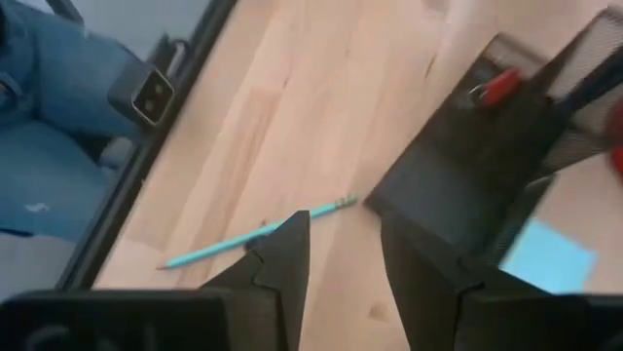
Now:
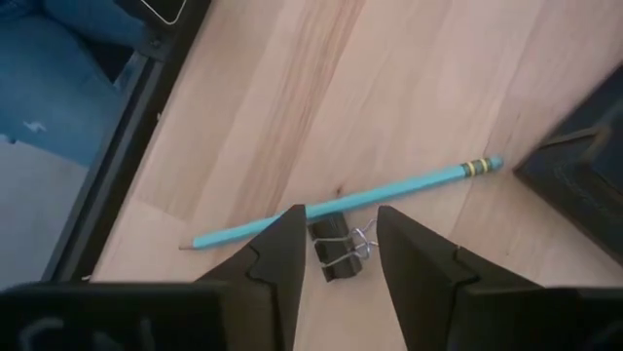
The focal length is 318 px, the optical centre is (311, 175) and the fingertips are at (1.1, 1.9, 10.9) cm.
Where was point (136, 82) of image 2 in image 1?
[129, 160]
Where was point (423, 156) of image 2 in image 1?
[313, 198]
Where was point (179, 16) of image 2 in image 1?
[161, 119]
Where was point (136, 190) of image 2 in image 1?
[125, 232]
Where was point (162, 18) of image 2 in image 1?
[149, 120]
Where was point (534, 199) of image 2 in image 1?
[376, 219]
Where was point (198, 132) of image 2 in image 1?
[170, 191]
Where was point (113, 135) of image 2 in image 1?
[111, 195]
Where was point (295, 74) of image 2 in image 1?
[235, 153]
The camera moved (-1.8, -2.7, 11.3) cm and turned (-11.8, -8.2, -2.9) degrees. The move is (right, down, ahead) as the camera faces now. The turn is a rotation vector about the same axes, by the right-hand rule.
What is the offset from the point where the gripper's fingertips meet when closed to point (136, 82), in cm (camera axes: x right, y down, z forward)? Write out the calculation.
Match in image 1: (129, 160)
Lens distortion: small
With the camera's turn undone = (129, 160) rotated by (11.8, 8.2, 2.9) degrees = (183, 88)
Disparity in x = 183 − 136 = 47 px
Pixels from centre = 183 − 311 = -128 px
Depth = (focal length × move right − pixels from centre × move ahead) ÷ disparity = (318 × (-1.8) − (-128) × 11.3) ÷ 47 = (-572.4 − (-1446.4)) ÷ 47 = 874 ÷ 47 = 18.6 cm
Right of the camera = (x − centre x) × depth ÷ focal length = (136 − 311) × 18.6 ÷ 318 = -10.2 cm
Down from the camera = (y − centre y) × depth ÷ focal length = (82 − 175) × 18.6 ÷ 318 = -5.4 cm
Offset = (right, down, depth) − fingertips = (-10.2, -5.4, 18.6) − (1.1, 1.9, 10.9) = (-11.3, -7.3, 7.7) cm
Would closing now pinch that exact spot? no
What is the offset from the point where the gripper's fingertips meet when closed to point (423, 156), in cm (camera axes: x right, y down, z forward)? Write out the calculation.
Match in image 1: (313, 198)
Lens distortion: small
With the camera's turn undone = (313, 198) rotated by (11.8, 8.2, 2.9) degrees = (360, 133)
Disparity in x = 360 − 423 = -63 px
Pixels from centre = 360 − 311 = 49 px
Depth = (focal length × move right − pixels from centre × move ahead) ÷ disparity = (318 × (-1.8) − 49 × 11.3) ÷ (-63) = (-572.4 − 553.7) ÷ (-63) = -1126.1 ÷ (-63) = 17.9 cm
Right of the camera = (x − centre x) × depth ÷ focal length = (423 − 311) × 17.9 ÷ 318 = 6.3 cm
Down from the camera = (y − centre y) × depth ÷ focal length = (156 − 175) × 17.9 ÷ 318 = -1.1 cm
Offset = (right, down, depth) − fingertips = (6.3, -1.1, 17.9) − (1.1, 1.9, 10.9) = (5.2, -3.0, 7.0) cm
Would closing now pinch that exact spot? no
